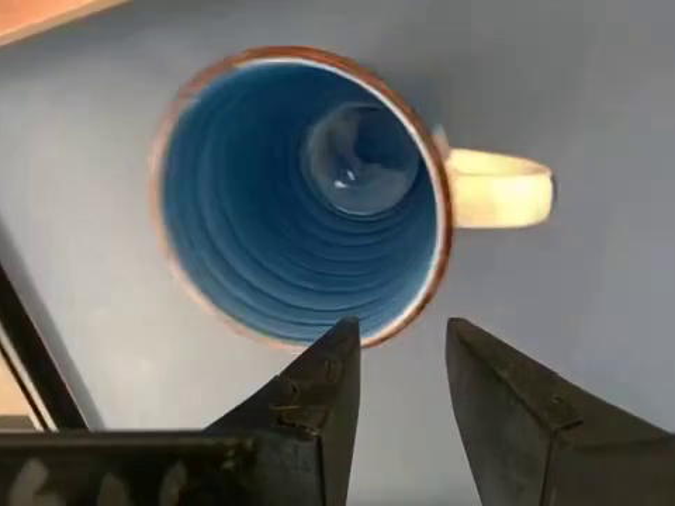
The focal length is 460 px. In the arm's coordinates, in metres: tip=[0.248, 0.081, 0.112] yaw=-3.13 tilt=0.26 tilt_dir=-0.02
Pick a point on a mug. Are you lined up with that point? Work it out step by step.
Mug: pixel (376, 191)
Going straight down, the gripper lands at: (448, 214)
Offset right in the picture ≈ -0.032 m
Offset up in the picture ≈ 0.013 m
Picture right, in the arm's axes = (cos(yaw), sin(yaw)) = (cos(-3.13), sin(-3.13)) = (-1.000, -0.012)
Picture up, in the arm's axes = (-sin(yaw), cos(yaw)) = (0.012, -1.000)
Move = offset right · picture right + offset up · picture up = -0.032 · (-1.000, -0.012) + 0.013 · (0.012, -1.000) = (0.032, -0.013) m
New position = tip + move = (0.248, 0.081) + (0.032, -0.013) = (0.280, 0.068) m
Distance to move = √(0.032² + (-0.013)²) = 0.035 m
Lined up (within 0.02 m)? 0.035 ≥ 0.02, so no
